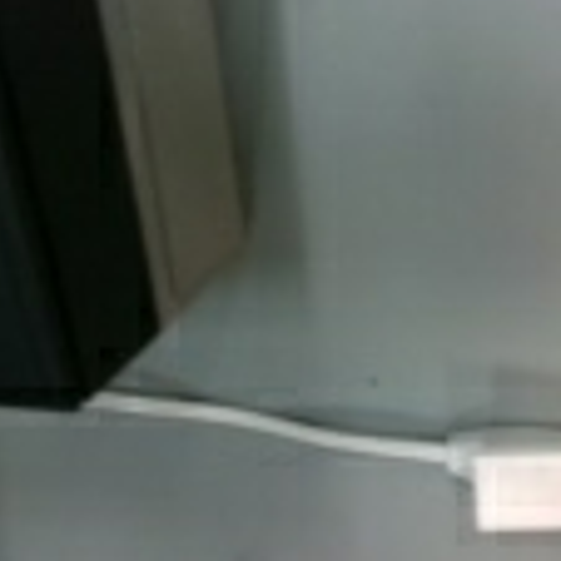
The spot at pixel <518, 320> lies at roughly twenty-six centimetres from the camera.
Of the spot at pixel <17, 255> and the spot at pixel <523, 325>, the one farther from the camera is the spot at pixel <523, 325>.
In camera coordinates, the spot at pixel <176, 533> has a depth of thirty-four centimetres.
Between the spot at pixel <518, 300> and the spot at pixel <151, 285>, the greater distance from the camera belongs to the spot at pixel <518, 300>.
The camera sees the spot at pixel <121, 335> at a depth of nineteen centimetres.
The actual distance between the spot at pixel <121, 335> and the spot at pixel <518, 300> is close to fourteen centimetres.
The Euclidean distance from the spot at pixel <176, 533> to the spot at pixel <518, 320> measures eighteen centimetres.
